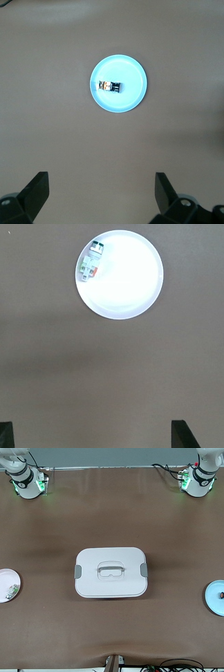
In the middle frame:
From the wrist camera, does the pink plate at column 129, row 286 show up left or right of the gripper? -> Right
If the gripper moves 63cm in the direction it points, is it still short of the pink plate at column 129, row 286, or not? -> No
